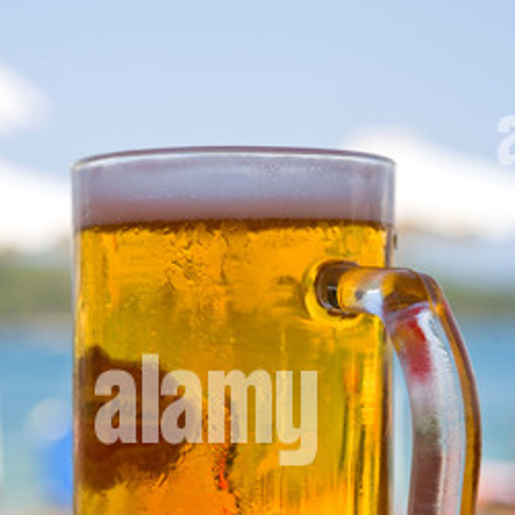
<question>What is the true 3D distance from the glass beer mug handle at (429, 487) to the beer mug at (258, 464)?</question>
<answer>45 millimetres</answer>
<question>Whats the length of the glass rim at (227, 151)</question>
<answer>82 millimetres</answer>
